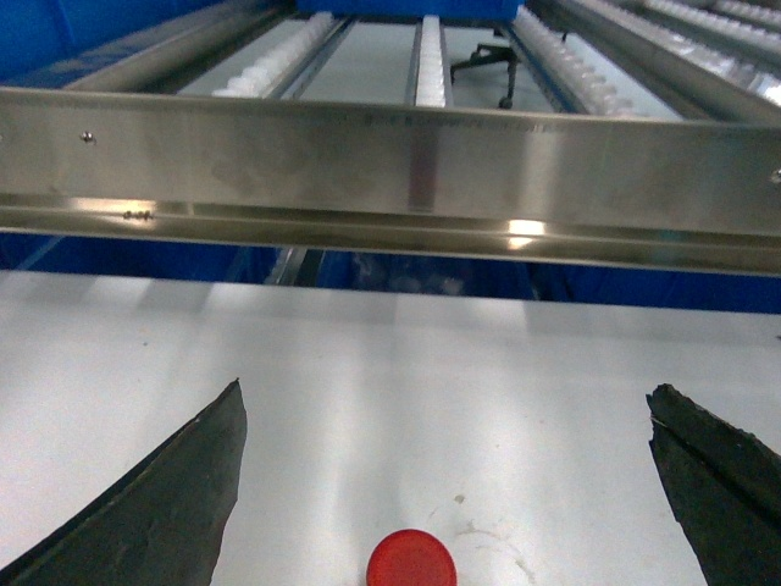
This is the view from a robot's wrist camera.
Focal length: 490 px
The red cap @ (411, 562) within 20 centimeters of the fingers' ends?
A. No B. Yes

B

